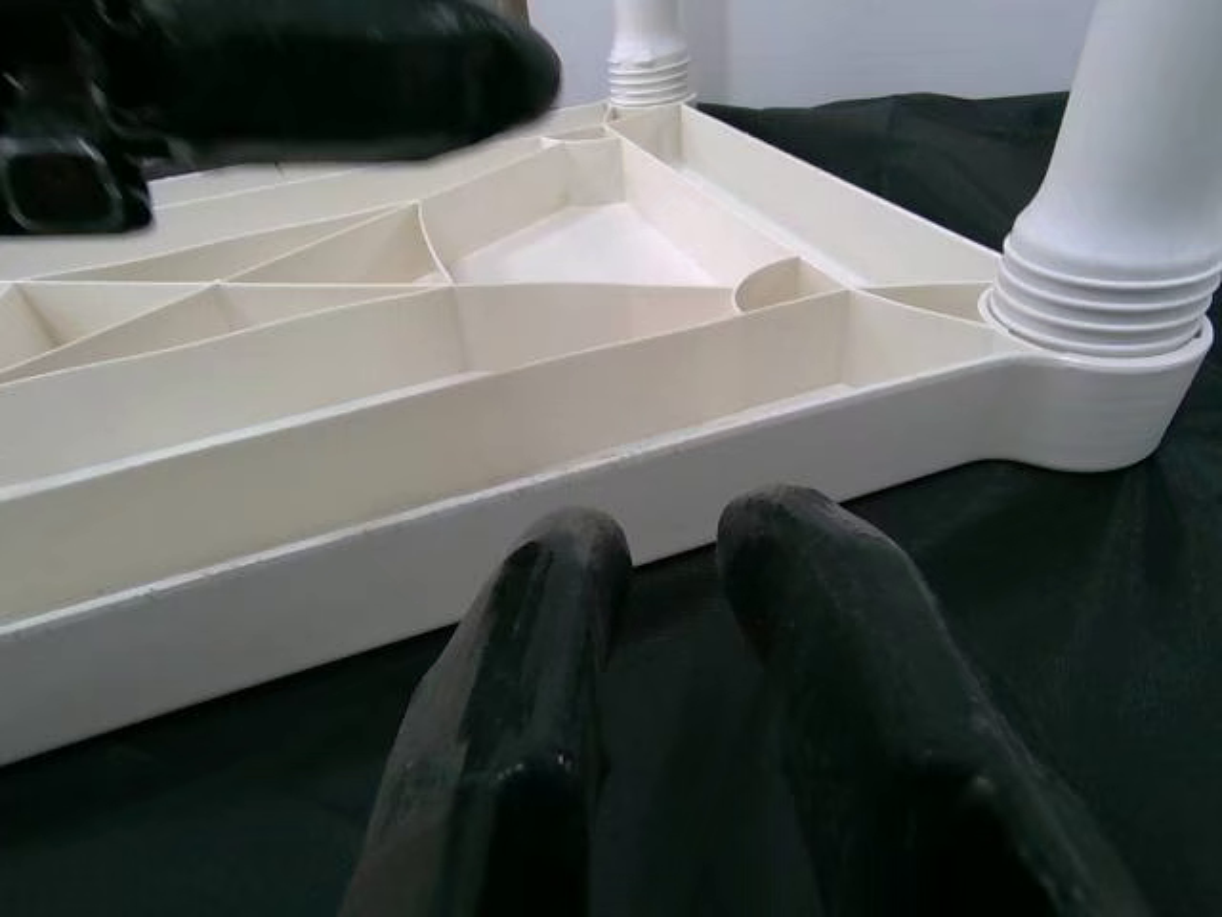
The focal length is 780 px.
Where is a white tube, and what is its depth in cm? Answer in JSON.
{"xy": [646, 67], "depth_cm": 44.4}
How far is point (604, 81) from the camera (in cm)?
46.2
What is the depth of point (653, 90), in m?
0.446
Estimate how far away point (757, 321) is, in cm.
20.3
